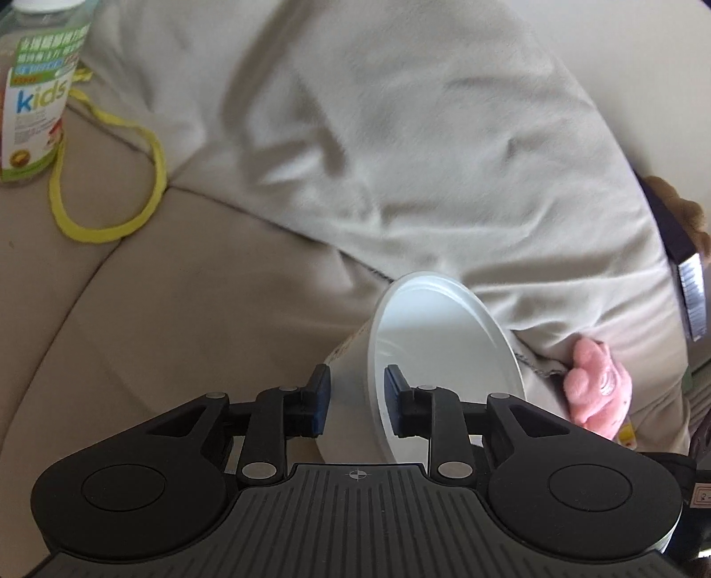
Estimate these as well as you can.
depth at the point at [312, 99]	255 mm
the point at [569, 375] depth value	423 mm
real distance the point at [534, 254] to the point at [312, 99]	288 mm
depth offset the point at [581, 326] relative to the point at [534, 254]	64 mm
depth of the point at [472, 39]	206 mm
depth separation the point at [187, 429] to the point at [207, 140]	215 mm
